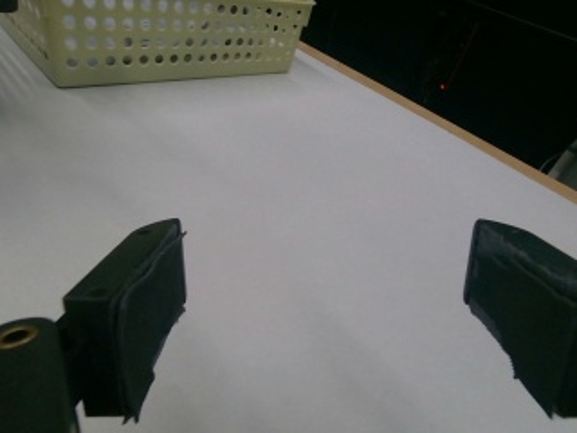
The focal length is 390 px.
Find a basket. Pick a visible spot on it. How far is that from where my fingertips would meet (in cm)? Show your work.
Where the fingertips would meet: at (322, 239), depth ~ 11.2 cm
Basket: at (96, 42), depth ~ 31.4 cm
Ahead = object depth - fingertip depth = 31.4 - 11.2 = 20.2 cm
Right of the fingertips ~ -16.6 cm
Down from the fingertips ~ -14.7 cm
Total distance = sqrt(ahead**2 + right**2 + down**2) = sqrt(20.2**2 + (-16.6)**2 + (-14.7)**2) = 30.0 cm
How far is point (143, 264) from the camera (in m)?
0.074
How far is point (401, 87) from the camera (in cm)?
168.1
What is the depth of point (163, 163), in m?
0.272
